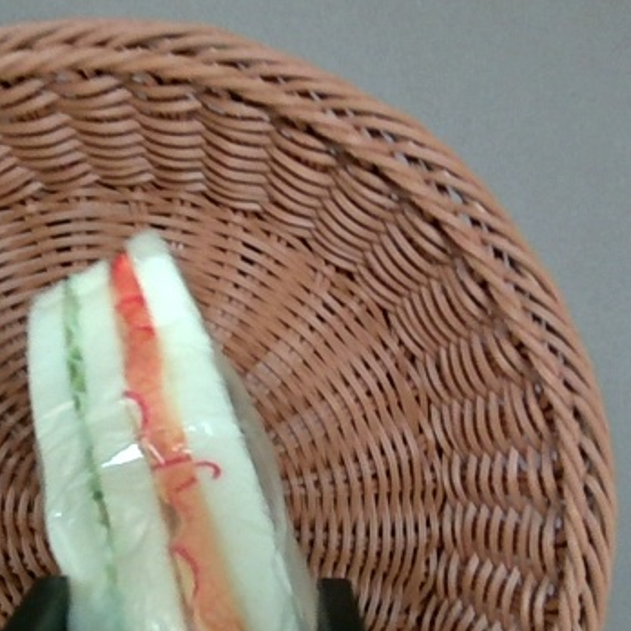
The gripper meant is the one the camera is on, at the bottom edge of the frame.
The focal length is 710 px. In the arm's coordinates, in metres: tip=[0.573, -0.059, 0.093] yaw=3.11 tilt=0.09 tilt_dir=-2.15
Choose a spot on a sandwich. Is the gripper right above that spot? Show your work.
Sandwich: at (173, 539)
Spot straight below the gripper: (197, 610)
Error right in the picture ≈ -0.006 m
Error up in the picture ≈ 0.019 m
Picture right, in the arm's axes = (cos(yaw), sin(yaw)) = (cos(3.11), sin(3.11)) = (-1.000, 0.032)
Picture up, in the arm's axes = (-sin(yaw), cos(yaw)) = (-0.032, -1.000)
Move = error right × picture right + error up × picture up = -0.006 × (-1.000, 0.032) + 0.019 × (-0.032, -1.000) = (0.005, -0.019) m
Target = tip + move = (0.573, -0.059) + (0.005, -0.019) = (0.578, -0.078) m
Distance to move = √(0.005² + (-0.019)²) = 0.01965 m
Lined up (within 0.02 m)? 0.01965 < 0.02, so yes
